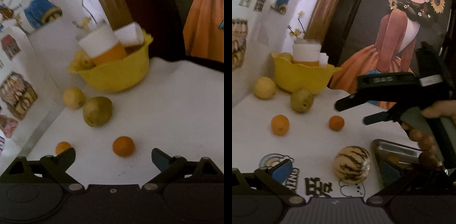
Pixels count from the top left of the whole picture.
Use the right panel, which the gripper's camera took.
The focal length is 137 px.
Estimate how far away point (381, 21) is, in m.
0.544
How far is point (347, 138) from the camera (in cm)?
28.4
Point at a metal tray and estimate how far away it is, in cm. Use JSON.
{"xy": [393, 148], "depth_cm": 29.5}
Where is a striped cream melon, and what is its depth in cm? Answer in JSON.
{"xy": [351, 164], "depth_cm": 16.1}
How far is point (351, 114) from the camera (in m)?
0.393
